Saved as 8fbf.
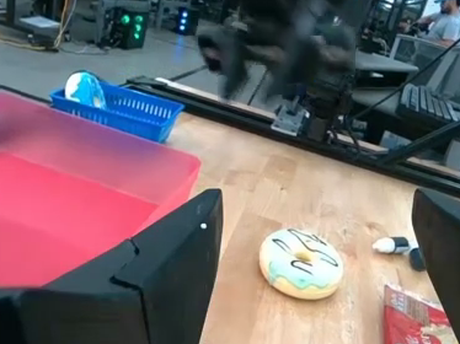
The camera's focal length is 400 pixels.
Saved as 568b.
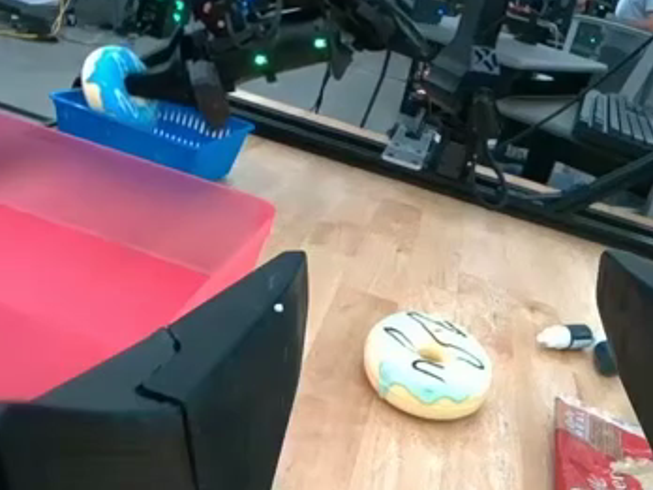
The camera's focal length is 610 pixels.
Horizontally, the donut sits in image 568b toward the right.
